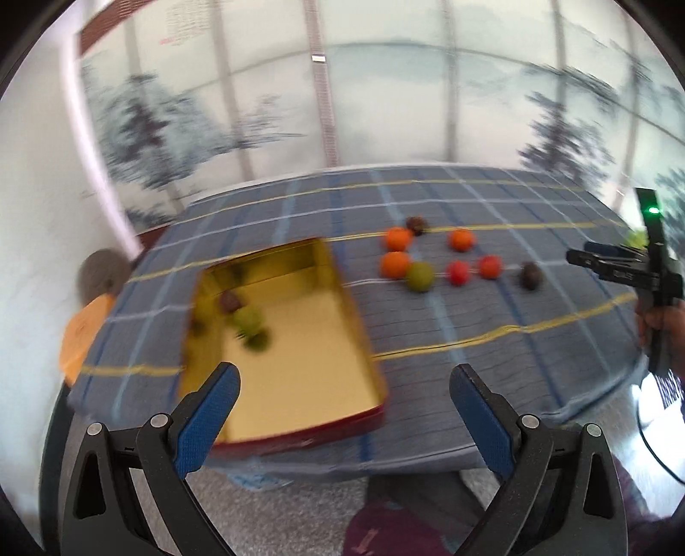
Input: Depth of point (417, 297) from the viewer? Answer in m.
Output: 0.310
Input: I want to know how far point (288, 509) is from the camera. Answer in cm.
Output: 57.5
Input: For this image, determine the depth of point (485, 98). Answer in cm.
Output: 71.3
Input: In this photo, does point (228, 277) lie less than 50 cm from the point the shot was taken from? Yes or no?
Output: yes
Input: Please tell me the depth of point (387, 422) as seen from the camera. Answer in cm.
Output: 20.8
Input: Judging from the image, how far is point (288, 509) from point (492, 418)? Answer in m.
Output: 0.834
